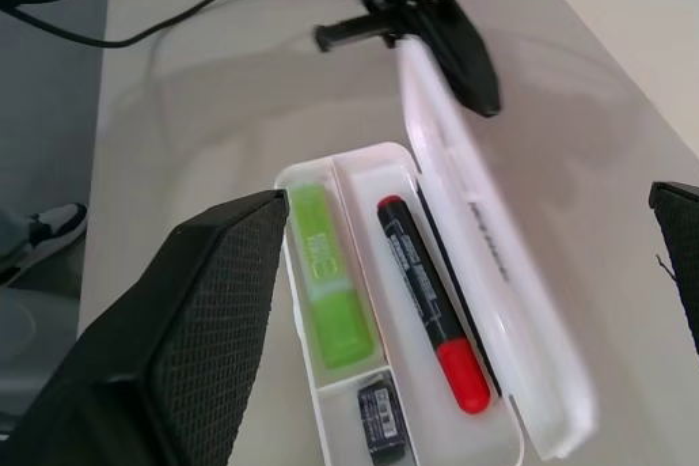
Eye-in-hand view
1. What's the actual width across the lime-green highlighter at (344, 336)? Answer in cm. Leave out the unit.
2.3
